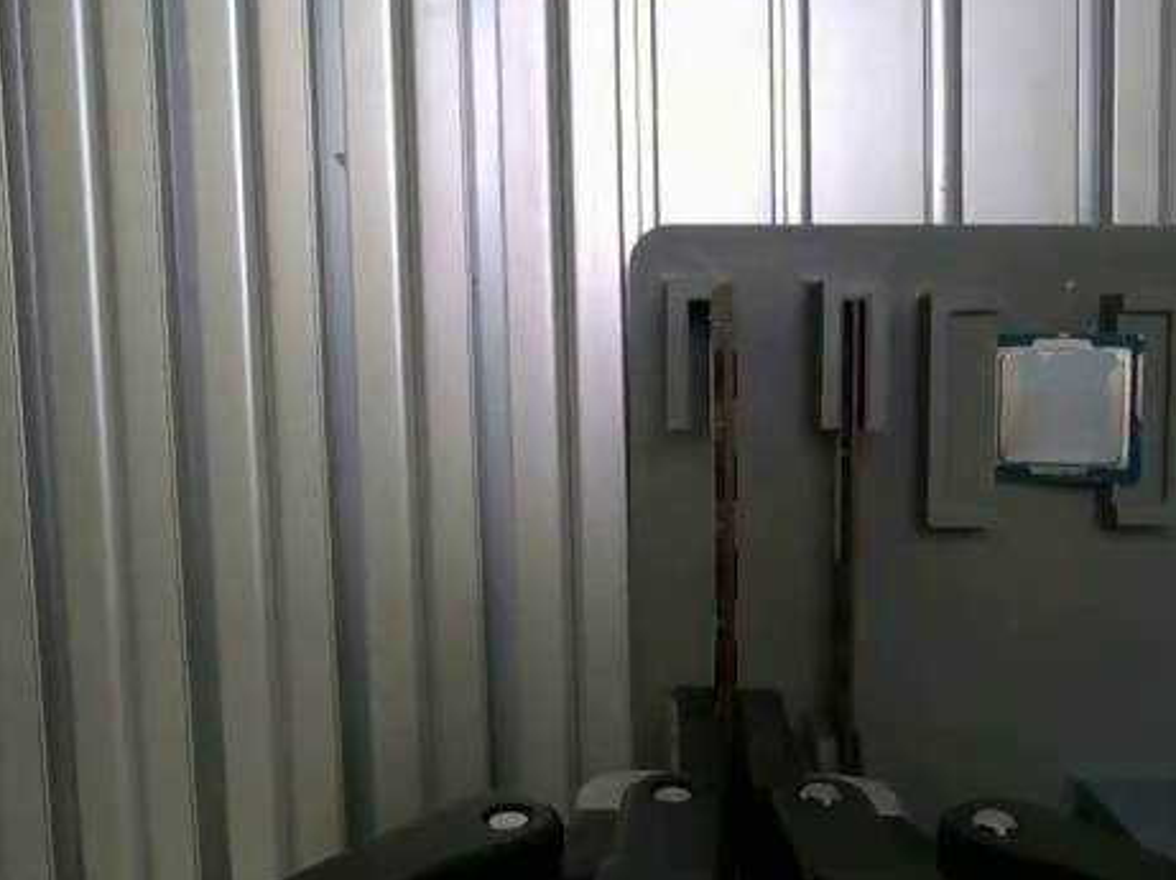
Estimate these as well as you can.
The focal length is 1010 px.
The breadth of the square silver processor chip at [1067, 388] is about 3.2 cm.
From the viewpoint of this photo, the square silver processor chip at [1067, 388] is 24.6 cm away.
